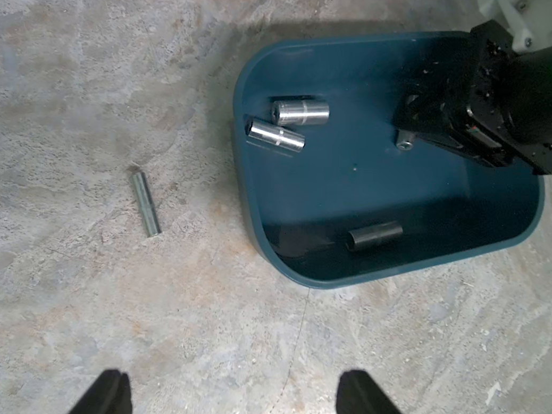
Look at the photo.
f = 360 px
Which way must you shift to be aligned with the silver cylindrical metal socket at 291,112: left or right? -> right
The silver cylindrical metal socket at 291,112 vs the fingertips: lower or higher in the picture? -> higher
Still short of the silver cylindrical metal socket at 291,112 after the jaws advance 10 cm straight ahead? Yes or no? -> yes
